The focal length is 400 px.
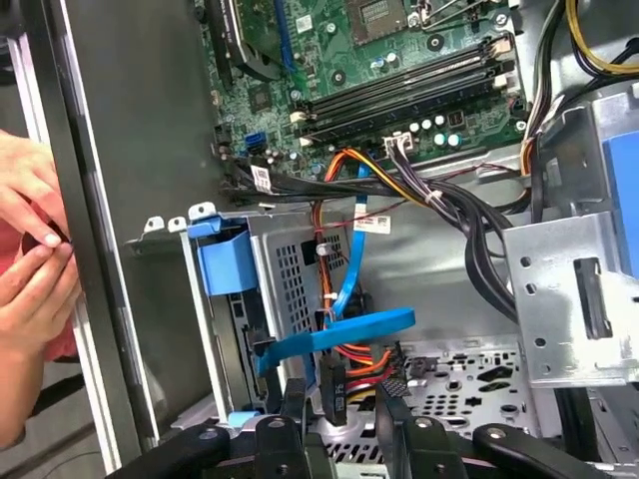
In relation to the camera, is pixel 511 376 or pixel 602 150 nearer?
pixel 602 150

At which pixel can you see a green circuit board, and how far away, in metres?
(399, 60), 0.290 metres

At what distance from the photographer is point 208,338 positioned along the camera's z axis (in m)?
0.213

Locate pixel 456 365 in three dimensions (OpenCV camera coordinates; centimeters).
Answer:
(10.0, 8.7, 28.2)

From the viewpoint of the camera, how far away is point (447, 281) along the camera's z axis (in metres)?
0.311

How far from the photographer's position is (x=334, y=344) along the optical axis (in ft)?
0.530

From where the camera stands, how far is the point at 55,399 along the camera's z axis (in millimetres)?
862

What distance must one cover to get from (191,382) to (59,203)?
0.282m

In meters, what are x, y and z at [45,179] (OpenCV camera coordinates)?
(-0.298, -0.071, 0.430)

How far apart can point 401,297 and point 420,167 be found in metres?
0.107

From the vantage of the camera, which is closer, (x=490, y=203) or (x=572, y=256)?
(x=572, y=256)

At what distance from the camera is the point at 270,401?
0.680 ft

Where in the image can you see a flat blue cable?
[349,334]

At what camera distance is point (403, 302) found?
0.327 metres

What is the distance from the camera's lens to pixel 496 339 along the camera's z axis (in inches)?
11.85

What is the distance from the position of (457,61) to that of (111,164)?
0.233 m

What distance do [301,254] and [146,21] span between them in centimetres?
21.1

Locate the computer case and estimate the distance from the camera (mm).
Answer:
[141, 131], 263 mm

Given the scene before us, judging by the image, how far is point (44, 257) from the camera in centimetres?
41.8
